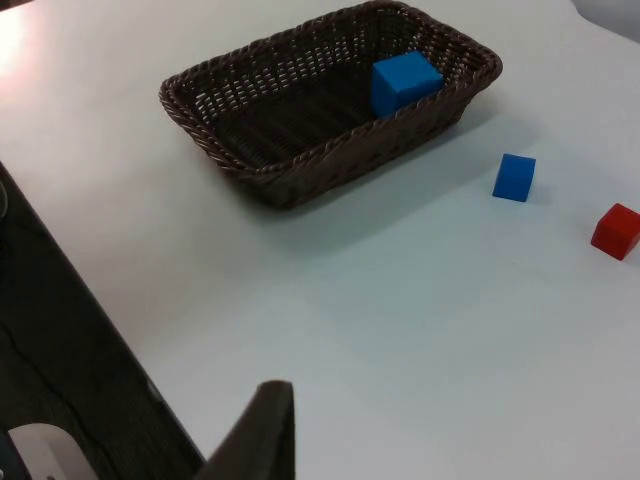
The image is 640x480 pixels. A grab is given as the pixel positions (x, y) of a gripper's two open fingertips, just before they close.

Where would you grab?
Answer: [[484, 178], [541, 190]]

